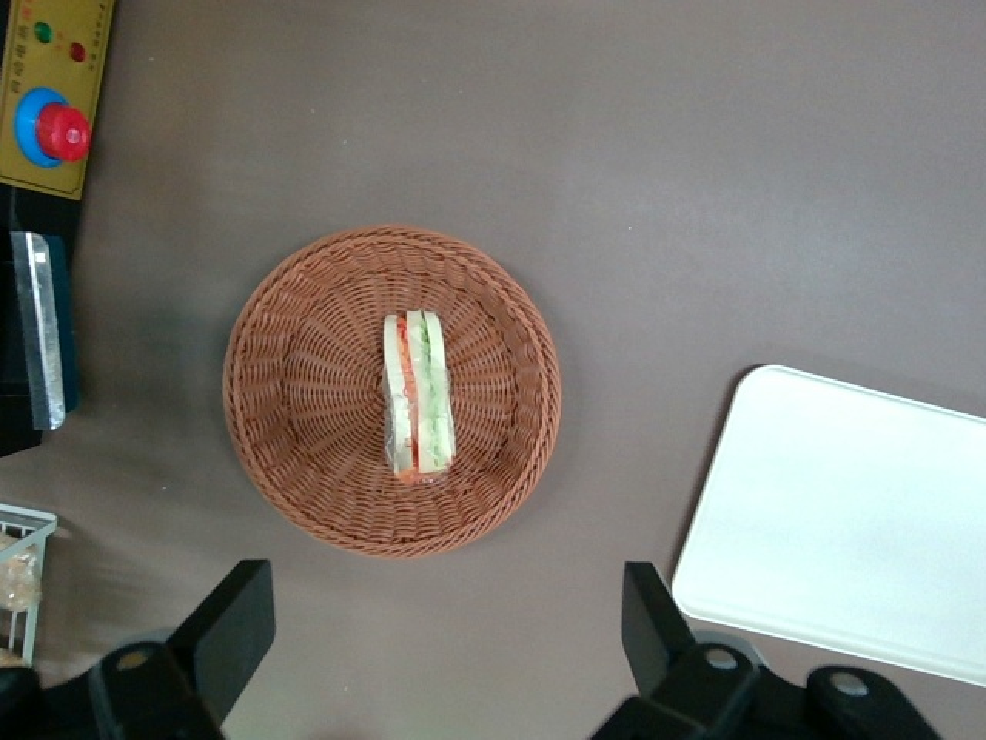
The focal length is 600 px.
Should someone who says the sandwich appears left of the gripper in the wrist camera view be corrected?
No
After mirroring the image left-to-right, is the basket at (295, 464) on the left or right side?
Right
